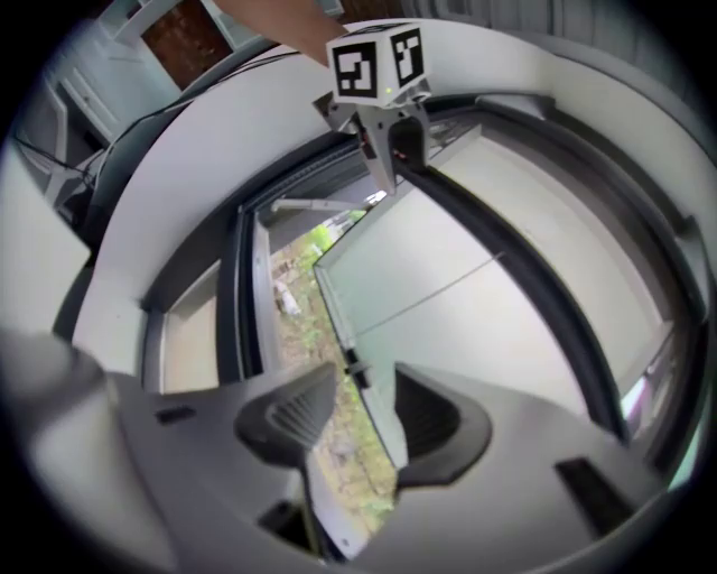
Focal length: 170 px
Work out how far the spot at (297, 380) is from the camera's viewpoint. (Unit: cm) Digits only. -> 7.6
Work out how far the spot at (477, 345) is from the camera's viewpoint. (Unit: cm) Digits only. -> 32.0
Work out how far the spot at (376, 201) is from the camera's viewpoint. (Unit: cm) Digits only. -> 51.3
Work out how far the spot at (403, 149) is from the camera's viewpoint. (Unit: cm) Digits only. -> 21.4
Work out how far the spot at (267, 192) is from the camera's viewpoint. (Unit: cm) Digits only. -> 34.7
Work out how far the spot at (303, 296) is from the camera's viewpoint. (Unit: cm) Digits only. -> 190.9
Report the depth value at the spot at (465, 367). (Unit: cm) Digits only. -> 32.3
